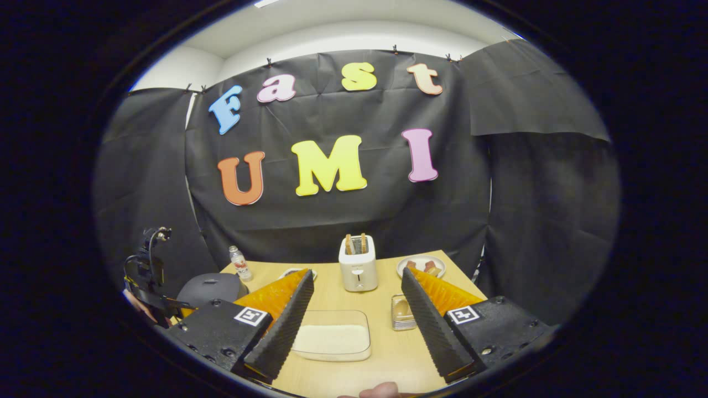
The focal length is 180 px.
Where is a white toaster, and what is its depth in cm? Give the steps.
Location: (357, 264)
Edges: (340, 265), (375, 262)
Span in the image = √((375 − 340)² + (265 − 262)²) = 35 px
True span ≈ 11.6 cm
Distance from the camera = focal length × true span ÷ span in the image = 180 × 11.6 ÷ 35 = 59.7 cm
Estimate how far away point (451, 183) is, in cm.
90.5
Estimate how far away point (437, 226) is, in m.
0.938
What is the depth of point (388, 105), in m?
0.847
